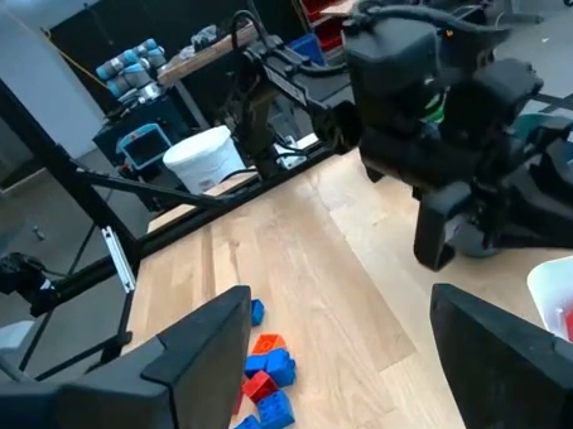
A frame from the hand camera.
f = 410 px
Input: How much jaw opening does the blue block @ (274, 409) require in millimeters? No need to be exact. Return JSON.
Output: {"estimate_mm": 35}
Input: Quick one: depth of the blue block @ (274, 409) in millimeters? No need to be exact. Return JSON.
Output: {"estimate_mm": 432}
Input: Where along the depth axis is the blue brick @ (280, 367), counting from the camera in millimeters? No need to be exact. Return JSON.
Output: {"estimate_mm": 463}
